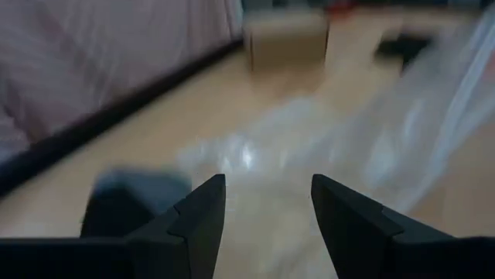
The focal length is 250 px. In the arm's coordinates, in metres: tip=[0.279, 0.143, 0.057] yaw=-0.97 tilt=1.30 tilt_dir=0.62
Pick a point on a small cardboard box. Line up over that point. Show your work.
Small cardboard box: at (286, 34)
Going straight down, the gripper lands at: (275, 260)
Gap right in the picture: about 0.038 m
Gap up in the picture: about 0.268 m
Picture right, in the arm's axes = (cos(yaw), sin(yaw)) = (cos(-0.97), sin(-0.97)) = (0.565, -0.825)
Picture up, in the arm's axes = (-sin(yaw), cos(yaw)) = (0.825, 0.565)
Move = gap right * picture right + gap up * picture up = 0.038 * (0.565, -0.825) + 0.268 * (0.825, 0.565) = (0.243, 0.120) m
New position = tip + move = (0.279, 0.143) + (0.243, 0.120) = (0.522, 0.263) m
Distance to move = sqrt(0.243^2 + 0.120^2) = 0.271 m
Already lined up (within 0.02 m)? 0.271 >= 0.02, so no
